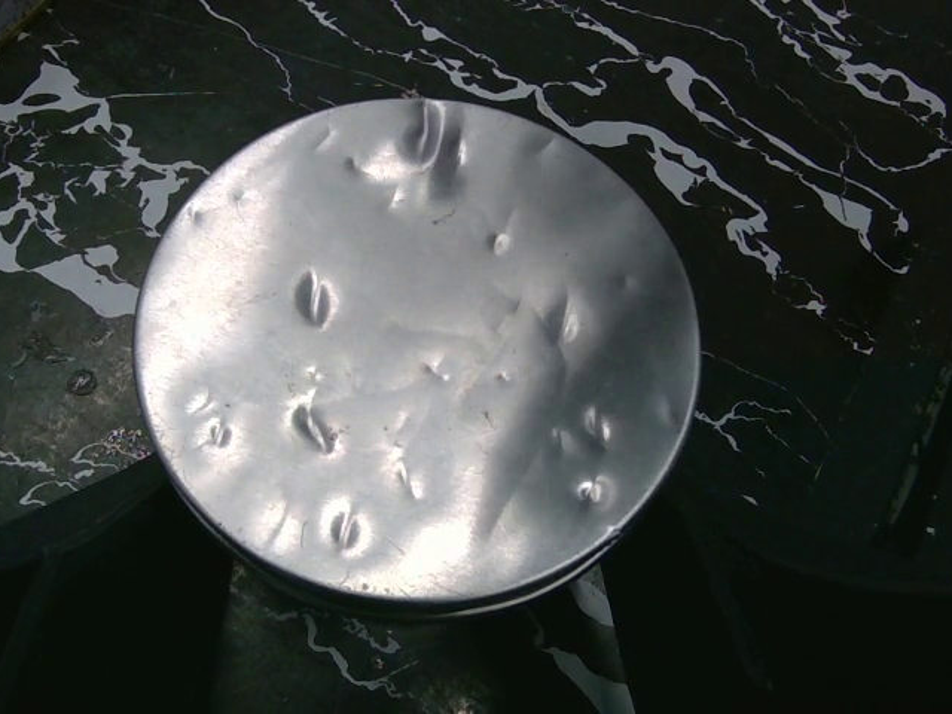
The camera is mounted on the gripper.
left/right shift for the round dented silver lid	0.2 cm right.
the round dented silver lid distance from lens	9.0 cm.
